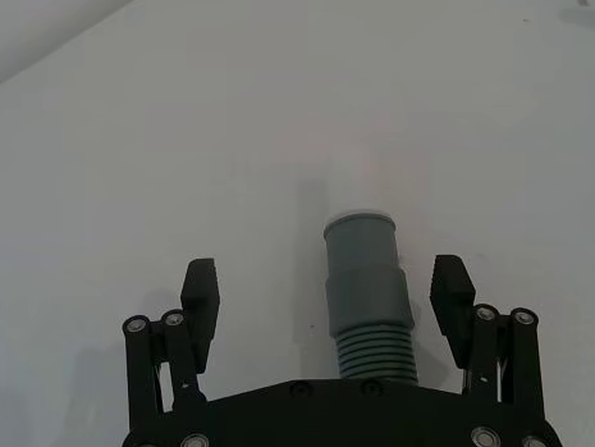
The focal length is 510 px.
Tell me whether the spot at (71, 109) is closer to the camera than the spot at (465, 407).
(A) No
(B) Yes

A

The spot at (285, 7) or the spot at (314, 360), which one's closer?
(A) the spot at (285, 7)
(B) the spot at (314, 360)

B

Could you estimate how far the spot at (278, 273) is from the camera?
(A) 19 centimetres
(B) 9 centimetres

A

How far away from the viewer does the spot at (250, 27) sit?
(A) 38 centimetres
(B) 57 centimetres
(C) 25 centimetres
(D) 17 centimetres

C

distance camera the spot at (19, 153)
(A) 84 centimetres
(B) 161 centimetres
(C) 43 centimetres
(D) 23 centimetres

D

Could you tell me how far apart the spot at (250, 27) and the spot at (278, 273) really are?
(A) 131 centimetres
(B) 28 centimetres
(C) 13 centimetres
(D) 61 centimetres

C

